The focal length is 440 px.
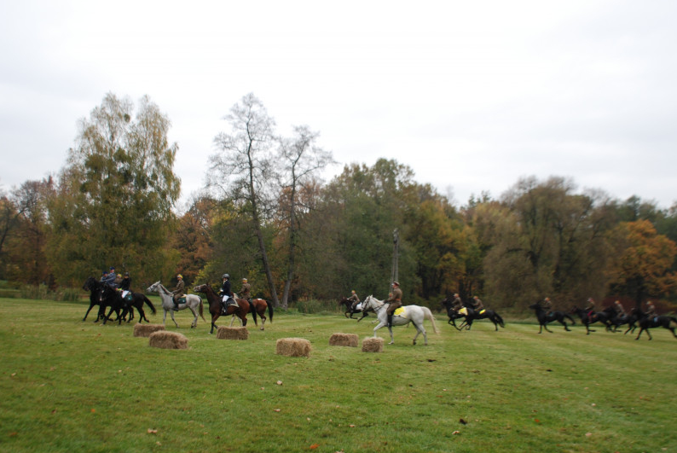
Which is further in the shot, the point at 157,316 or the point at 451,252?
the point at 451,252

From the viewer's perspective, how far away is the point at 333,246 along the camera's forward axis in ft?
142

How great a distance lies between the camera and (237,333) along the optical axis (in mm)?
15466

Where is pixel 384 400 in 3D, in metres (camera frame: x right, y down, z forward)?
(0.92, 3.46, 8.67)

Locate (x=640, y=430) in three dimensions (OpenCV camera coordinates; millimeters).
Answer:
(5118, 3468, 7571)

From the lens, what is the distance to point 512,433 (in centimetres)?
718

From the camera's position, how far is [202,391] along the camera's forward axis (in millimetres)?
8230

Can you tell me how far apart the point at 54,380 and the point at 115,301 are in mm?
11552

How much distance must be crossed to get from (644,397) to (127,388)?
35.9 ft

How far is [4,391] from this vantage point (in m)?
6.86

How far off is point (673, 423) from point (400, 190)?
187 ft

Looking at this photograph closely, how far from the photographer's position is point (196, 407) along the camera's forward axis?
286 inches

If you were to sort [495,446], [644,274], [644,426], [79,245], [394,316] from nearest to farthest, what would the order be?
[495,446] → [644,426] → [394,316] → [79,245] → [644,274]

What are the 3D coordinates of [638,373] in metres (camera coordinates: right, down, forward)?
(8.72, 4.30, 13.10)

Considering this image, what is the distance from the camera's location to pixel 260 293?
40.3 metres

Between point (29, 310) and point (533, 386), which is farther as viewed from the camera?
point (29, 310)

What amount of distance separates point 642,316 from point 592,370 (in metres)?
15.9

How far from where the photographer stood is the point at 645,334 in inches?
1110

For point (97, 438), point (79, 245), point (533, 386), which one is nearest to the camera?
point (97, 438)

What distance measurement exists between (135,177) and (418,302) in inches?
1593

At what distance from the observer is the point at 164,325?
1811cm

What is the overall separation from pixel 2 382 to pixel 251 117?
32852mm

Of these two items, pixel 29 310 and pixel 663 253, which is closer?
pixel 29 310
